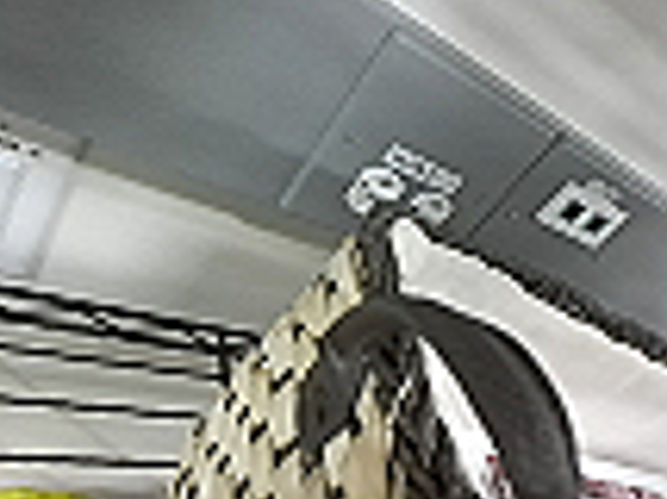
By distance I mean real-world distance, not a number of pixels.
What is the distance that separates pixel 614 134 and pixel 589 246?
0.085 m

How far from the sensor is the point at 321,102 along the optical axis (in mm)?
295

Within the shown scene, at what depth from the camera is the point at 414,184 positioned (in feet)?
1.112

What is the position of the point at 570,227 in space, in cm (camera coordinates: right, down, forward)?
(17.0, -1.6, 38.7)

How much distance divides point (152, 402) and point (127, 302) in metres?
0.130

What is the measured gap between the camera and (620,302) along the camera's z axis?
1.531ft

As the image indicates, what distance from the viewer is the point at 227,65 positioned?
276mm

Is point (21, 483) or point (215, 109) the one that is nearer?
point (215, 109)

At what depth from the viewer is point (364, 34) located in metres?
0.276

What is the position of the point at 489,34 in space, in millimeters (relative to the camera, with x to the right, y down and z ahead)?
(93, -128, 331)

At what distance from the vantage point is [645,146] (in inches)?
16.20

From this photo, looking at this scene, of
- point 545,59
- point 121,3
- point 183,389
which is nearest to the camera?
point 121,3

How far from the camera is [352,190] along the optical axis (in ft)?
1.097

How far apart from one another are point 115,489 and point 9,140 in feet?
1.352

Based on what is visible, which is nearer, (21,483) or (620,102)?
(620,102)

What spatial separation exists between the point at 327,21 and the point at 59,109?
0.431 ft

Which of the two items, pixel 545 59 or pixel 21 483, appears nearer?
pixel 545 59

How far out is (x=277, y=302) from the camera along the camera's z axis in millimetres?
445

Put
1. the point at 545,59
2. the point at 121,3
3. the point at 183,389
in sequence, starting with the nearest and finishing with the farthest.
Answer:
1. the point at 121,3
2. the point at 545,59
3. the point at 183,389

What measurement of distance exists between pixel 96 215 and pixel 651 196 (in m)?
0.378

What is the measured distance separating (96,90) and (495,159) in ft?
0.716

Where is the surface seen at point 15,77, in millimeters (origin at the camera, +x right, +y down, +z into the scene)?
(-139, -75, 266)

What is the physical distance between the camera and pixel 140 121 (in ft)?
0.939
